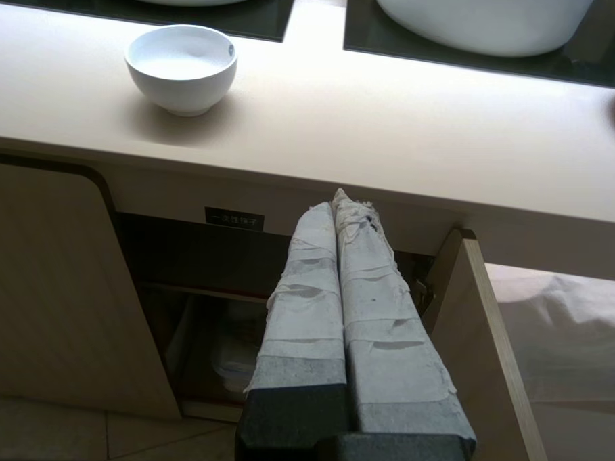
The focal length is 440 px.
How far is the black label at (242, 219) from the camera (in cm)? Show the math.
Actual span ≈ 6.7 cm
Edge pixels: (205, 214), (263, 223)
Span in the image = √((263 − 205)² + (223 − 214)²) = 59 px
Distance = focal length × actual span / span in the image = 440 × 6.7 / 59 = 50.0 cm
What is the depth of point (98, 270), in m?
0.593
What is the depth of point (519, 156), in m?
0.482
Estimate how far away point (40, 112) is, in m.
0.452
